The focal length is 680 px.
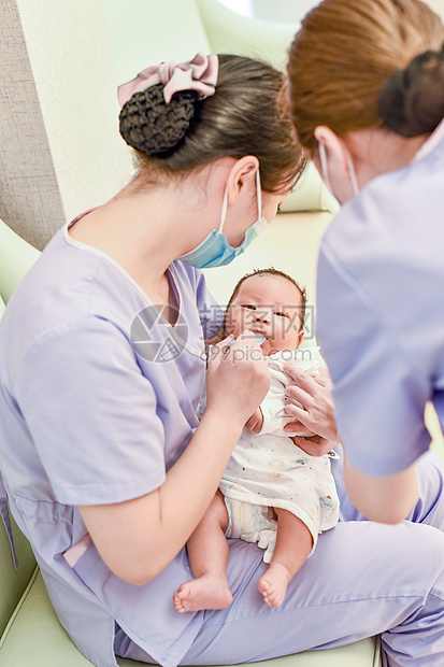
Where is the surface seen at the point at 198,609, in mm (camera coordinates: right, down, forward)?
(-35, 406, 995)

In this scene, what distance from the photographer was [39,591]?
120cm

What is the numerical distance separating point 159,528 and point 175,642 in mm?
225

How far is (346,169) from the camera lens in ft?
2.56

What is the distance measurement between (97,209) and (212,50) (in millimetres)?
2572

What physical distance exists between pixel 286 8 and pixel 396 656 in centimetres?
375

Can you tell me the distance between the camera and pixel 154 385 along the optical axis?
97cm

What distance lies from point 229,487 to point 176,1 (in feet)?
8.43

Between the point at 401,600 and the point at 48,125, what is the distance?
122 centimetres

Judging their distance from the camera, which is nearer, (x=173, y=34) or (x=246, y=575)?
(x=246, y=575)

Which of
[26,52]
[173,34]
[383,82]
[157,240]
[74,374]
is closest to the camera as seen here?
[383,82]

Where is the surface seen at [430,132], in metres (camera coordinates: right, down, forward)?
(0.22, -0.21, 0.71)

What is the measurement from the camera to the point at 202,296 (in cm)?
134

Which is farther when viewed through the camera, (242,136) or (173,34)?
(173,34)

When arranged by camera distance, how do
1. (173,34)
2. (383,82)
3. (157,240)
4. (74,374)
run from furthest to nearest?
1. (173,34)
2. (157,240)
3. (74,374)
4. (383,82)

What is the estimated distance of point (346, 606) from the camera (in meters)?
1.04

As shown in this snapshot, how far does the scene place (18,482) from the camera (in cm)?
98

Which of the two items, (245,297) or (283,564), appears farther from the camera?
(245,297)

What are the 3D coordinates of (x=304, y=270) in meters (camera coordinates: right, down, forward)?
(0.28, -0.21, 2.26)

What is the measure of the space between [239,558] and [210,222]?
537 millimetres

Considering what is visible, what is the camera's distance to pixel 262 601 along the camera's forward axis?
3.42 ft

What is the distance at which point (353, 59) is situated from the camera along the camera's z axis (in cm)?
72

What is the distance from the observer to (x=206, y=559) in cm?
104
